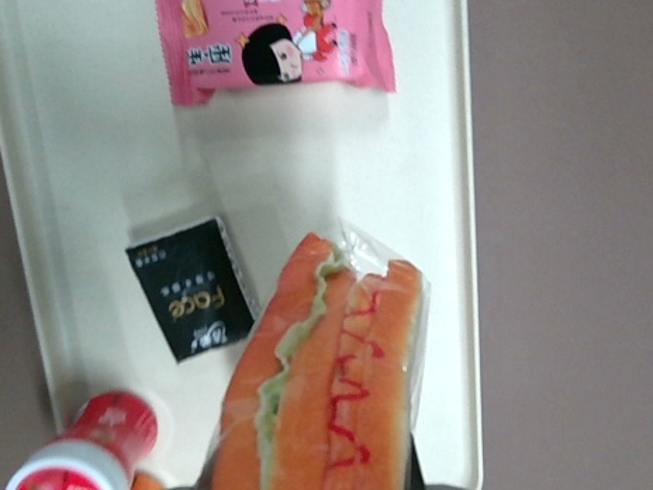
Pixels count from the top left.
Estimate the distance between the camera and the sandwich @ (320,409). Give it in millimeters. Number only.
Answer: 137
Estimate the distance between the camera and point (646,356). Give it in millimeters. Number only.
Answer: 351
Estimate the distance between the camera and point (612,442). Give it in millimeters. Number only.
Answer: 360
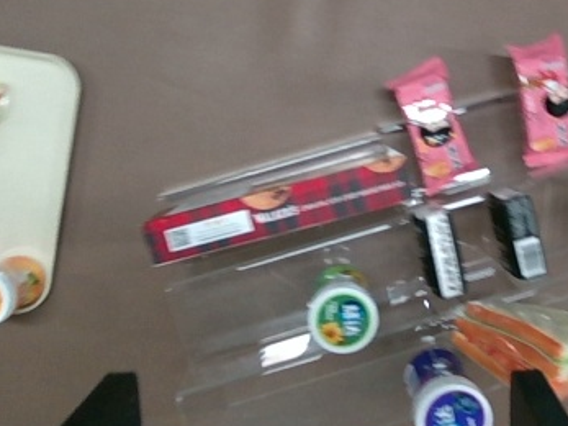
Estimate the distance between the camera and the tray @ (28,117). Give it in millimeters. Number only.
Answer: 673
Estimate the distance between the camera and point (115,30). Give it in millimeters. Number only.
Answer: 659
Estimate the distance between the camera and point (33,203). Give it in millimeters. Number only.
Answer: 684
